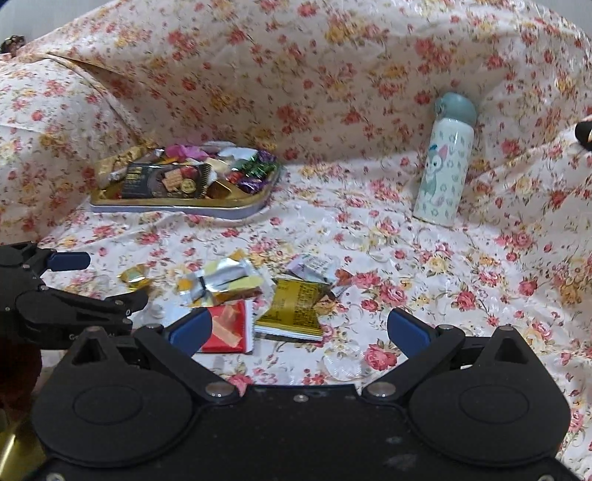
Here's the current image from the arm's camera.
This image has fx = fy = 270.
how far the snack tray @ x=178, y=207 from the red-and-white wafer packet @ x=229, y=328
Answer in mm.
The distance is about 194 mm.
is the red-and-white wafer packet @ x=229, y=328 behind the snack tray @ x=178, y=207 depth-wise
No.
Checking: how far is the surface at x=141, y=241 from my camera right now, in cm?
30.8 cm, roughly.
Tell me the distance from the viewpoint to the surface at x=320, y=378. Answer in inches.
I'd estimate 7.3 in.
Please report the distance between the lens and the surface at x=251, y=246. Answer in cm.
Close to 31.0 cm.
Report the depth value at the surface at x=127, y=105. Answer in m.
About 0.416 m.
